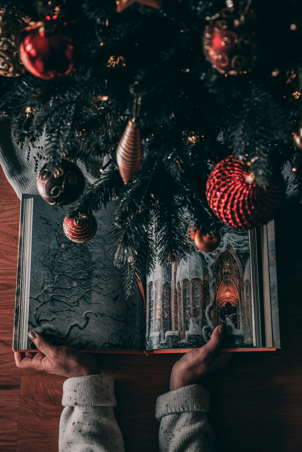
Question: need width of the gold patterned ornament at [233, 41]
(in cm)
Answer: 7.8 cm or so.

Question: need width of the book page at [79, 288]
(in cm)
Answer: 20.3 cm or so.

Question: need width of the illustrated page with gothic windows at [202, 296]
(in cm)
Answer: 23.7 cm or so.

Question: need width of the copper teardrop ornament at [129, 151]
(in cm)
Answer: 2.9 cm or so.

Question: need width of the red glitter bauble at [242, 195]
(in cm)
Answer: 9.0 cm or so.

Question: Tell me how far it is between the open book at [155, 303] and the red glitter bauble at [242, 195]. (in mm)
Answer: Roughly 398 mm.

